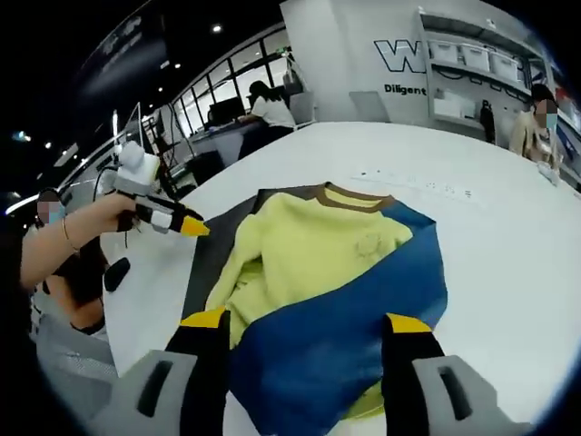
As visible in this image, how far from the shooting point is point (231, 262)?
21.6 cm

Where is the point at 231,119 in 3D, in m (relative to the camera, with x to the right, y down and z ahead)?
(-1.008, -1.560, 2.306)

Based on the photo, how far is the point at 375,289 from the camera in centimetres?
14.7

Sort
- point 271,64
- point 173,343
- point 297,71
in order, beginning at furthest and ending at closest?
point 271,64 > point 297,71 > point 173,343

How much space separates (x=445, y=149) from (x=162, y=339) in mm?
787

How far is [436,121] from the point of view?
48.41 inches

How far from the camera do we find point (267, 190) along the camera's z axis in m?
0.391

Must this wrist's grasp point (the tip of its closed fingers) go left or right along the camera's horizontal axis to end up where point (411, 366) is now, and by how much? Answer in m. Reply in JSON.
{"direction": "right", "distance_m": 0.034}

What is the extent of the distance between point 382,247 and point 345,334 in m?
0.106

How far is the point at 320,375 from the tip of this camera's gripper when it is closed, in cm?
5.6

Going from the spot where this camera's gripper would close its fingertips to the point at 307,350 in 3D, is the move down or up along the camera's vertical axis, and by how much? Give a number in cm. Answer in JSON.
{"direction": "down", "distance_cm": 3.6}

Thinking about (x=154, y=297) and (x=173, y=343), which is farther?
(x=154, y=297)

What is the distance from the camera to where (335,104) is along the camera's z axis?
6.317 ft

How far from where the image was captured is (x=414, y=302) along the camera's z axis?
13.5 centimetres

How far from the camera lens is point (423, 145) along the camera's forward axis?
1.543 feet

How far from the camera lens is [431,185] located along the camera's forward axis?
0.303m

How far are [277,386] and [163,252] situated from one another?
0.343 metres

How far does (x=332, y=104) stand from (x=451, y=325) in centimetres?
242.2

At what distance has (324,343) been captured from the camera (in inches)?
4.85

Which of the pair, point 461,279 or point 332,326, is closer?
point 332,326

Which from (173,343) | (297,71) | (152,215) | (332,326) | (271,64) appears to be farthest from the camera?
(271,64)

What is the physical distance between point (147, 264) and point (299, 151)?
1.739ft

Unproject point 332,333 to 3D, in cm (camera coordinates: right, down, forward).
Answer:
(2.3, 7.9, 12.6)

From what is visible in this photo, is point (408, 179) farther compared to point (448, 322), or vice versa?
point (408, 179)

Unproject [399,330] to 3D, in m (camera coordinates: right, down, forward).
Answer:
(0.054, 0.056, 0.084)

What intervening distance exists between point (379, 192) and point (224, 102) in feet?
9.049

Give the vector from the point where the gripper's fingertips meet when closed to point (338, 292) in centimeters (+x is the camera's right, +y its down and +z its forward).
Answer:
(1.9, -0.3, 2.2)
